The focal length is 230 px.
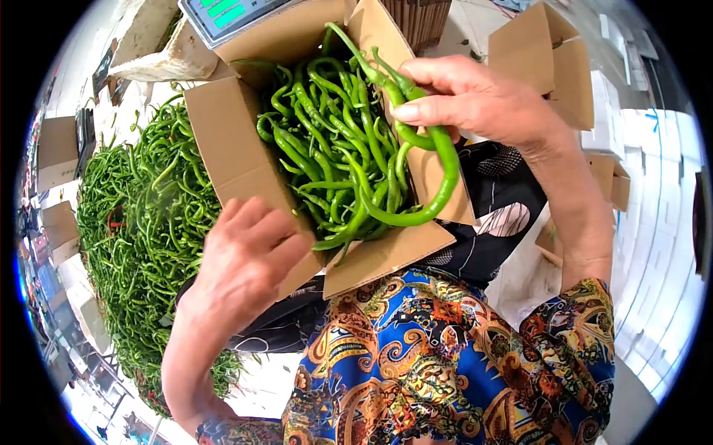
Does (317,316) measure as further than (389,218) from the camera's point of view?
Yes

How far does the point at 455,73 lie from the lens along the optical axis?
120mm

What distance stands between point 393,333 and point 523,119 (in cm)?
25.3

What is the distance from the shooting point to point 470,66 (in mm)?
111

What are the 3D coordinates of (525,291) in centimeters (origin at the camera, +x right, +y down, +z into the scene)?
(69.9, 28.8, 76.7)

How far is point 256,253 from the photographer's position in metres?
0.152

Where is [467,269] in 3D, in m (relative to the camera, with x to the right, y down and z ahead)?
(0.183, 0.078, 0.366)

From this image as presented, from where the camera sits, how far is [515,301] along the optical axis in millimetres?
780

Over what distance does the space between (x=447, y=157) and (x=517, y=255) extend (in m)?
0.838

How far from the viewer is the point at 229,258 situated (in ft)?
0.476

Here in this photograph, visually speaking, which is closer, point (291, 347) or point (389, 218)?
point (389, 218)

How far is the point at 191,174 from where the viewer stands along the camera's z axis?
463mm

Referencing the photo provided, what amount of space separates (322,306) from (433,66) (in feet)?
1.233

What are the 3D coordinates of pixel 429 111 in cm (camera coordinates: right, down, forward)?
(4.6, -7.9, 14.1)

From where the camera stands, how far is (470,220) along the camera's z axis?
0.257 meters

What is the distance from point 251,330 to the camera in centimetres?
29.6

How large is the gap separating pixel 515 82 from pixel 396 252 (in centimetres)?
23.6

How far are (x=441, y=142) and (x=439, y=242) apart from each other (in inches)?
5.27

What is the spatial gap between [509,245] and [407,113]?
0.292 m

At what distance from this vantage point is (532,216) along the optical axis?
10.44 inches
